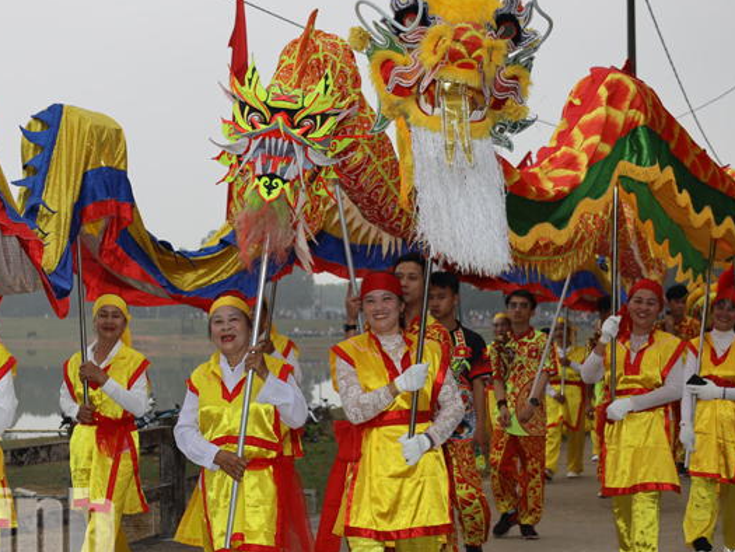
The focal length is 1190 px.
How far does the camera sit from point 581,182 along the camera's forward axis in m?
7.68

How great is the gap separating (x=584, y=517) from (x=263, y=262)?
5655mm

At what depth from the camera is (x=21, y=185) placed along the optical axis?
634 centimetres

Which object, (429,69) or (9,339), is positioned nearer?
(429,69)

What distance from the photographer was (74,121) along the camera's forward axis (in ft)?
21.4

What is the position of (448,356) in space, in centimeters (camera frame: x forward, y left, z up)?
(528, -35, -35)

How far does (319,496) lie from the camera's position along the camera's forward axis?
37.5ft

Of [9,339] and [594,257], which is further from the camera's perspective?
[9,339]

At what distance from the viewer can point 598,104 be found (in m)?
8.18

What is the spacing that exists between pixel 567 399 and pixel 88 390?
7.82m

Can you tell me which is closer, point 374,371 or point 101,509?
point 374,371

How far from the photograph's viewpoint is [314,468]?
1377cm

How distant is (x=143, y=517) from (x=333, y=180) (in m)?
4.58

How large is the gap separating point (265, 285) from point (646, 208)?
331cm

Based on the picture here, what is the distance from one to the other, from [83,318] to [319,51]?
1.95 metres

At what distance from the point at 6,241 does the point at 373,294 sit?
1960mm

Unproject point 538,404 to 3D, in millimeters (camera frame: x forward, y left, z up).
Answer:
(8488, -1193, -896)

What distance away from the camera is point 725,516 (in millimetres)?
7671

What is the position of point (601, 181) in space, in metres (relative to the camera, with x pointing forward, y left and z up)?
(7.77, -1.50, 0.61)

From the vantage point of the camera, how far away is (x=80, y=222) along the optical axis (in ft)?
21.5

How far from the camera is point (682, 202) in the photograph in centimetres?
817

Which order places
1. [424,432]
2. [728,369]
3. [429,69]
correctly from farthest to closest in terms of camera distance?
[728,369], [429,69], [424,432]

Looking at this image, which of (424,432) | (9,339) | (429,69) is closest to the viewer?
(424,432)
